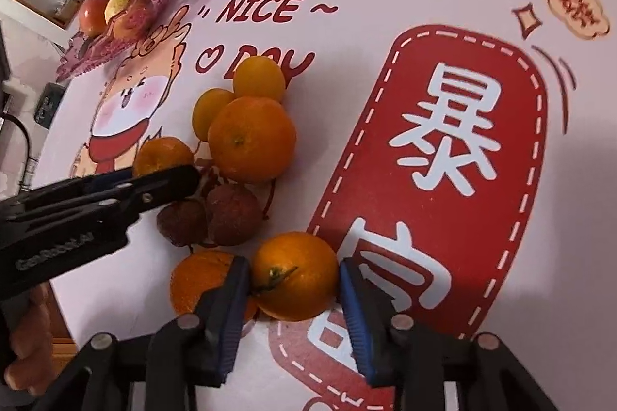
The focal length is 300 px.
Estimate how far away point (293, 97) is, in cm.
17.3
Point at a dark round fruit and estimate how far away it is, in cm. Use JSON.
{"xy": [235, 216], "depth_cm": 14.2}
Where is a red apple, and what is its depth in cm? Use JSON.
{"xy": [92, 10], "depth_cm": 27.9}
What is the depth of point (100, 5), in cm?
28.0
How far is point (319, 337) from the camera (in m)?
0.13
